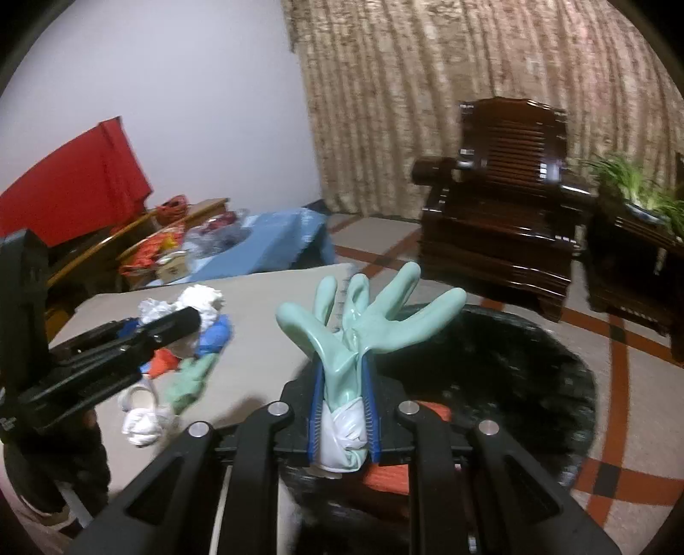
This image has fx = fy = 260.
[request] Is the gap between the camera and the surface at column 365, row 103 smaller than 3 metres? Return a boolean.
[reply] True
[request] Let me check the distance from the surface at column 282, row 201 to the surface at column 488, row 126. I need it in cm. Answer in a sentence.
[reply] The straight-line distance between the surface at column 282, row 201 and the surface at column 488, row 126 is 187.7 centimetres.
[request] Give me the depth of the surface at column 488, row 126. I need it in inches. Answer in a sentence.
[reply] From the lens, the surface at column 488, row 126 is about 47.1 inches away.
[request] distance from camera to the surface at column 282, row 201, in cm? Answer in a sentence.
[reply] The z-distance from the camera to the surface at column 282, row 201 is 235.7 centimetres.
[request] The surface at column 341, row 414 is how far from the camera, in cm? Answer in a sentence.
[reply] In this image, the depth of the surface at column 341, row 414 is roughly 10.1 centimetres.
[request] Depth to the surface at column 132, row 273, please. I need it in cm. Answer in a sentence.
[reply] The surface at column 132, row 273 sits 70.3 centimetres from the camera.
